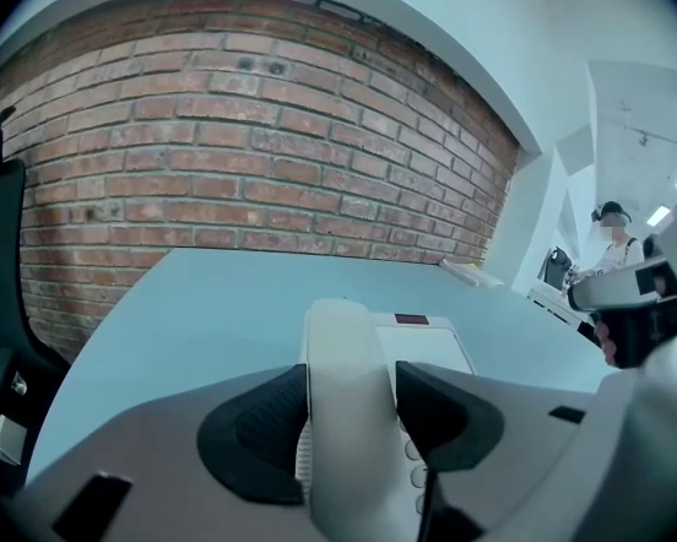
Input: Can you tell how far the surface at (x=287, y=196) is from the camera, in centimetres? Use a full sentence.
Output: In this image, the depth of the surface at (x=287, y=196) is roughly 42.4 cm.
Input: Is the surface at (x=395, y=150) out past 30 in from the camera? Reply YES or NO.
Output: NO
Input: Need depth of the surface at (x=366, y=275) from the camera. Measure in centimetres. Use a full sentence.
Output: The surface at (x=366, y=275) lies at roughly 46.4 cm from the camera.
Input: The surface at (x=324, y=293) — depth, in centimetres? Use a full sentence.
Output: The estimated depth of the surface at (x=324, y=293) from the camera is 34.8 cm.
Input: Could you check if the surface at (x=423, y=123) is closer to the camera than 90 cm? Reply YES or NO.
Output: YES
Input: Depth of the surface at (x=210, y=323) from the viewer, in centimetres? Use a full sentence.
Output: Along the camera's viewing axis, the surface at (x=210, y=323) is 21.9 cm out.
